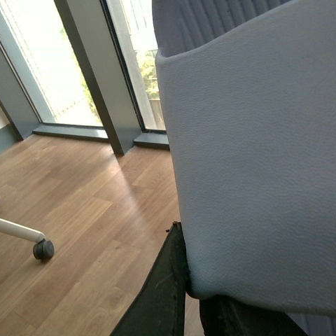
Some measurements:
[INFO] point-to-point distance the spot at (x=164, y=296)–the slipper at (x=275, y=153): 1.7in
[INFO] depth of the slipper at (x=275, y=153): 2.7in
[INFO] the spot at (x=164, y=296) distance from lens: 2.5in
[INFO] the spot at (x=166, y=85) camera depth: 3.7in
[INFO] the spot at (x=279, y=202) z-depth: 2.6in
